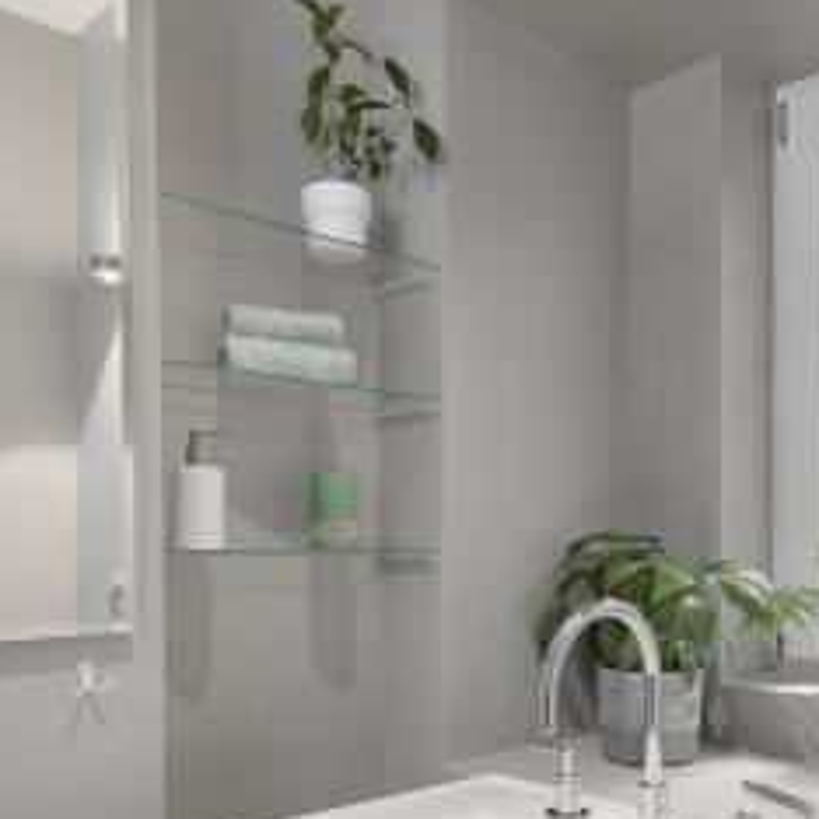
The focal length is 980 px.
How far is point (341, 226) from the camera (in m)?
1.51
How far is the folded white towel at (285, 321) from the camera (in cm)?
142.5
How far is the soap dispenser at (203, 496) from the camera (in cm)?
135.9
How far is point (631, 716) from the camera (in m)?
1.60
